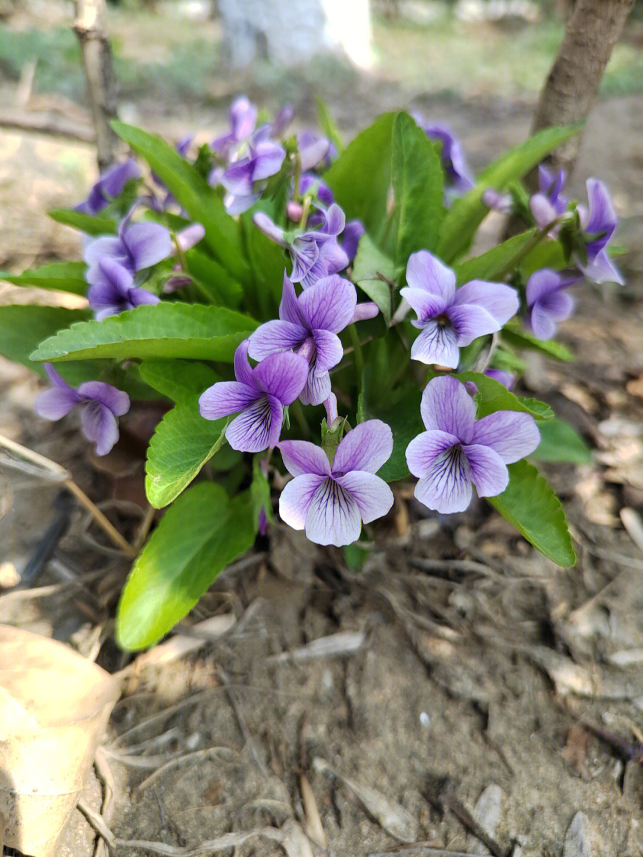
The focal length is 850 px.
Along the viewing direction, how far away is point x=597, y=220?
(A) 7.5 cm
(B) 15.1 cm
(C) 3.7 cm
B
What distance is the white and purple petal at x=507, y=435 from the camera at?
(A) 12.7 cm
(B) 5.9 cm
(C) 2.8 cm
A
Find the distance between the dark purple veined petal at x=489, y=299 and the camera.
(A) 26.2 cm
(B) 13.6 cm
B
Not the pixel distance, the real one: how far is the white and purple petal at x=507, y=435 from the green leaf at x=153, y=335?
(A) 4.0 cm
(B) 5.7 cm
B
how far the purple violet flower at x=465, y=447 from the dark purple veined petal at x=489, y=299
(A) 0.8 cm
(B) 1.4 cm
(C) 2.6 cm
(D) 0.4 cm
C
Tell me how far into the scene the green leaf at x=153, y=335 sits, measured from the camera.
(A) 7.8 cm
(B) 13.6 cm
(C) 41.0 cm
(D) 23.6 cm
B
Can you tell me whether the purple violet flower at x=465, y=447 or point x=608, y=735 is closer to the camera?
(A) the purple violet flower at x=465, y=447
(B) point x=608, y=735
A
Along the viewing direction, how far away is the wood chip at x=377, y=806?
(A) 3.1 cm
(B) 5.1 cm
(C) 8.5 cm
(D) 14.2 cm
D
